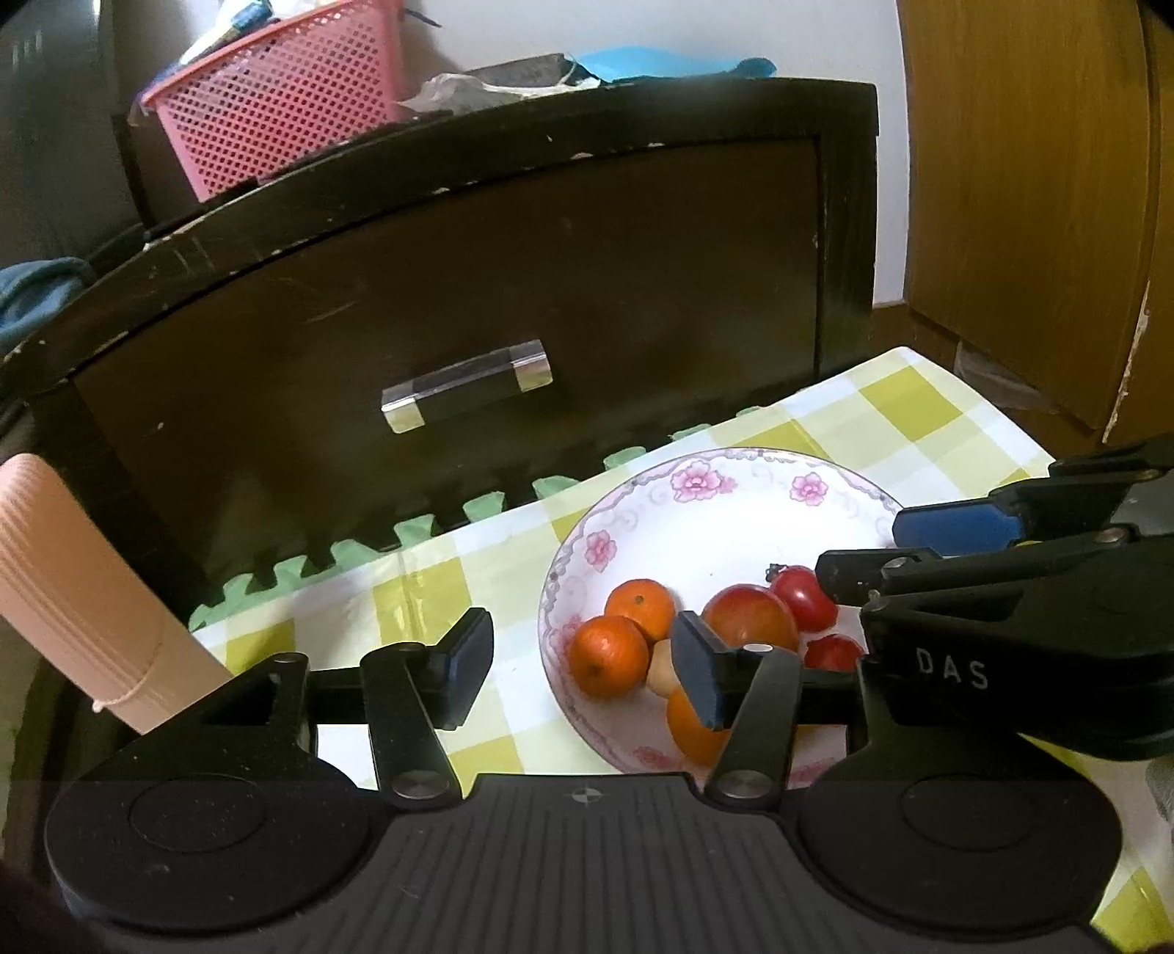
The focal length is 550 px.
1. Depth estimate for the red-yellow apple, please.
(A) 61 mm
(B) 92 mm
(C) 138 mm
(D) 206 mm
(D) 206 mm
2. Depth estimate for the white floral plate, please.
(A) 1293 mm
(B) 606 mm
(C) 284 mm
(D) 133 mm
(C) 284 mm
3. Depth estimate for the pink basket, please.
(A) 101 mm
(B) 181 mm
(C) 324 mm
(C) 324 mm
4. Depth estimate for the metal handle, please.
(A) 277 mm
(B) 454 mm
(C) 744 mm
(D) 169 mm
(A) 277 mm
5. I need the width of the metal handle.
(A) 93 mm
(B) 27 mm
(C) 50 mm
(B) 27 mm
6. Report the longest visible dimension of the metal handle.
(A) 91 mm
(B) 144 mm
(A) 91 mm
